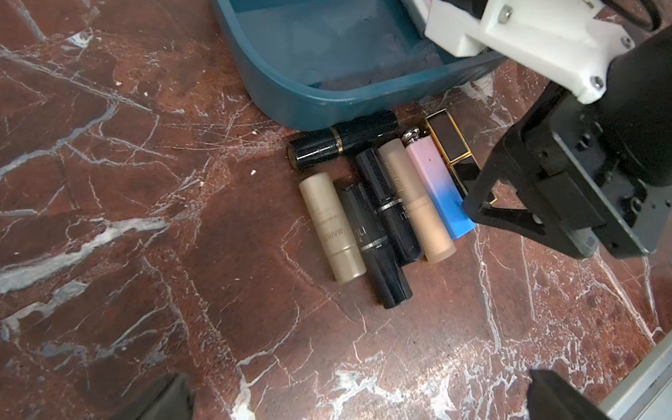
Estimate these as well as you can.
Input: Can you tell me which is farther away, the surface at (613, 224) or the surface at (183, 91)?
Output: surface at (183, 91)
Input: Tell me the distance between the camera and the surface at (556, 16). Measure in cm.
Output: 14.6
Input: Determine whether the surface at (294, 289) is positioned at a distance of less than 40 cm from the camera. Reply YES or NO.
Output: YES.
Input: How far away does the surface at (27, 345) sit from the point where this was shot? Measure in cm.
Output: 17.7
Input: Quick one: depth of the surface at (433, 132)? Measure in cm.
Output: 24.6
Input: Please report the distance between the lens and the surface at (159, 256). Measure in cm.
Output: 20.0
